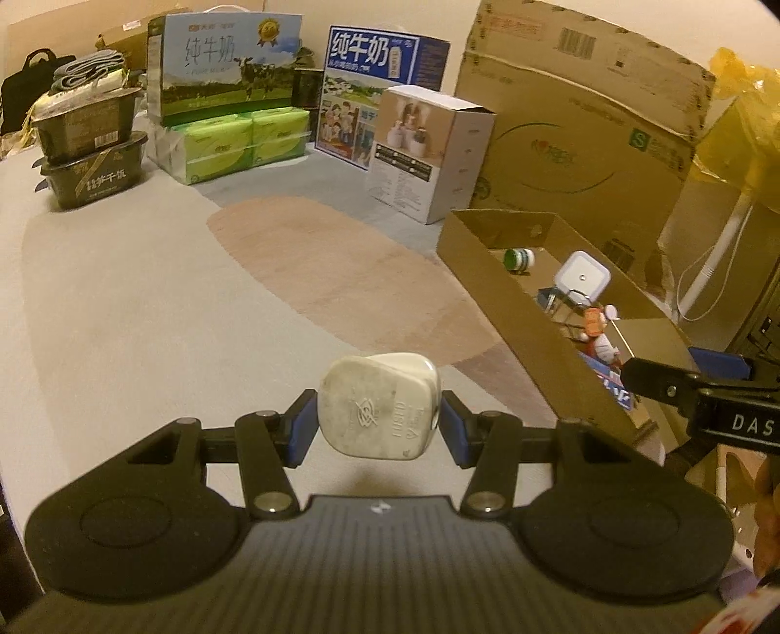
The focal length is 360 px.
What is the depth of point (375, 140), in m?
0.525
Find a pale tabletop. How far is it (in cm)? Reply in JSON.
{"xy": [146, 317], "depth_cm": 30.6}
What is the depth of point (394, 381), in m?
0.131
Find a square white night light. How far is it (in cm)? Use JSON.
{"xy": [583, 279], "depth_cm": 42.7}
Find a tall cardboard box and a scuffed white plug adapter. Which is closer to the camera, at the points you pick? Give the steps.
Tall cardboard box: pixel (580, 122), depth: about 42.1 cm
Scuffed white plug adapter: pixel (378, 407), depth: about 13.3 cm
Comparison: 13.3 < 42.1
Closer: scuffed white plug adapter
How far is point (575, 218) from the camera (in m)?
0.498
